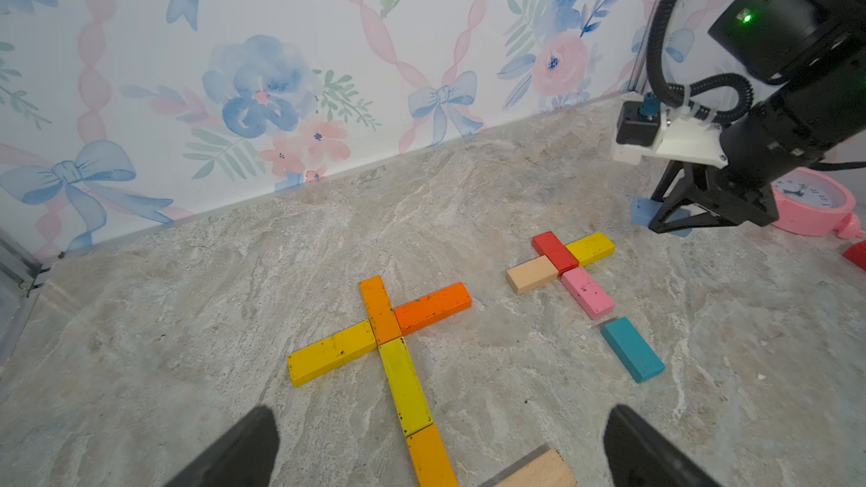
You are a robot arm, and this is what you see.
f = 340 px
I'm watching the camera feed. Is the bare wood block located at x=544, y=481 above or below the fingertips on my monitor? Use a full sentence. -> The bare wood block located at x=544, y=481 appears below the fingertips in the frame.
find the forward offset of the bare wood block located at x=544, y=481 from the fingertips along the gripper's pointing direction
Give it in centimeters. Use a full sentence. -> The remaining forward travel before the fingers are even with the bare wood block located at x=544, y=481 is 10.0 cm.
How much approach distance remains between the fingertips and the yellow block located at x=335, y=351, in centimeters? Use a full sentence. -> Counting only the direction the gripper points, the yellow block located at x=335, y=351 is ahead of the jaw tips by 20.6 cm.
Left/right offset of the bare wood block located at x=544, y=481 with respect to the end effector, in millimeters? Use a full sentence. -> Taken left-right from the claw, the bare wood block located at x=544, y=481 is located 83 mm to the right.
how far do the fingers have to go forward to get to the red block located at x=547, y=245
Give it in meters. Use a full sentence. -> The approach depth from the fingertips to the red block located at x=547, y=245 is about 0.337 m.
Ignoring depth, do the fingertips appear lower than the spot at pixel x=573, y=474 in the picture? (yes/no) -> No.
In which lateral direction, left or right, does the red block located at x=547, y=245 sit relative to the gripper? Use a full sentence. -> Horizontally, the red block located at x=547, y=245 is offset from the gripper to the right.
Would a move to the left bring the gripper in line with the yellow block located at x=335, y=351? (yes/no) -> yes
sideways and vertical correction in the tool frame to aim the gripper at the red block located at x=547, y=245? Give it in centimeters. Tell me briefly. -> Shift 14.0 cm to the right and 14.7 cm down.
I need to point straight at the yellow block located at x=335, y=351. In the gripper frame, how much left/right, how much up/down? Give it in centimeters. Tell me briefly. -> It's 11.4 cm to the left and 19.1 cm down.
